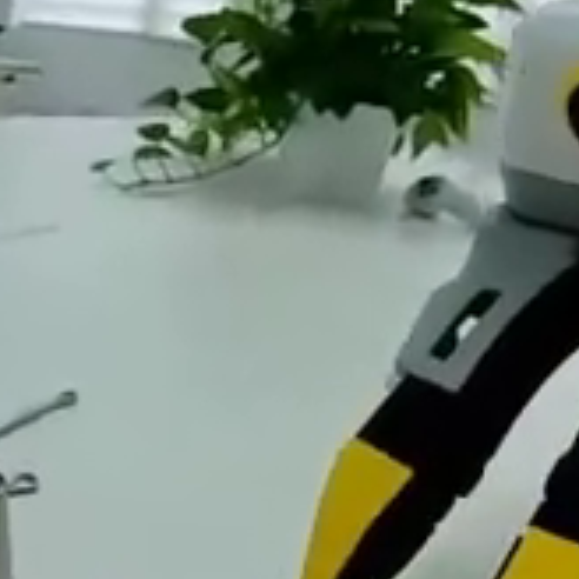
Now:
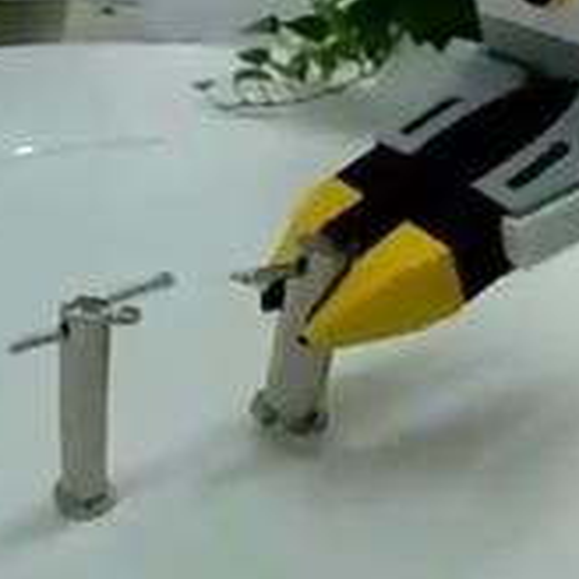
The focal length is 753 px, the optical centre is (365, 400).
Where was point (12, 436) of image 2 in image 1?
out of view
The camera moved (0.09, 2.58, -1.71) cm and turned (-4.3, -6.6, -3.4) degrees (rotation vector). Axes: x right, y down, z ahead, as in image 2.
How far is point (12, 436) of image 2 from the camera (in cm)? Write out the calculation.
In image 1: out of view, so can't triangulate
Depth by eye ≈ 22.8 cm
